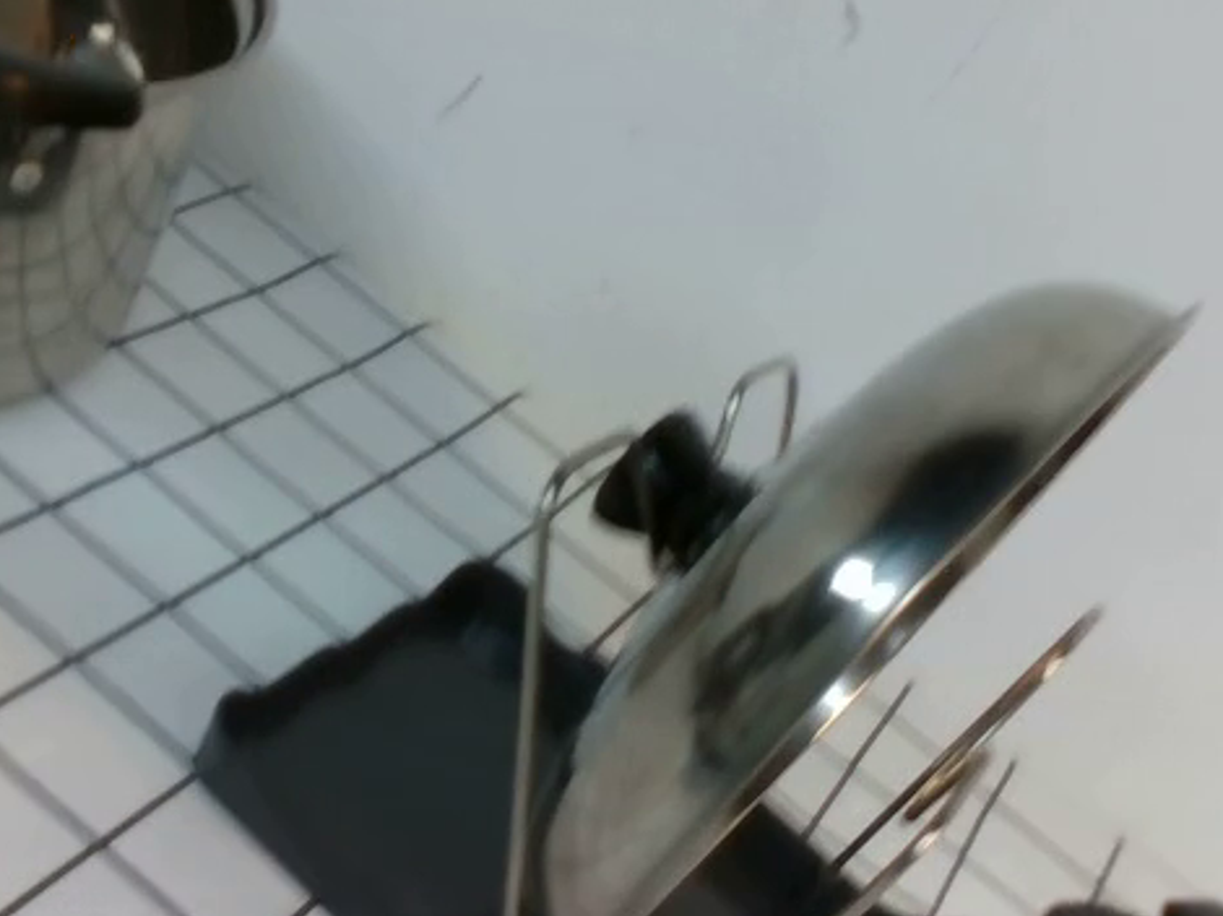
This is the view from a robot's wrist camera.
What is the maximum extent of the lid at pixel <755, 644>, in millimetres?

Roughly 157 mm.

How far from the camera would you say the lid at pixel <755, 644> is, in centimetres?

Close to 27.6 cm.

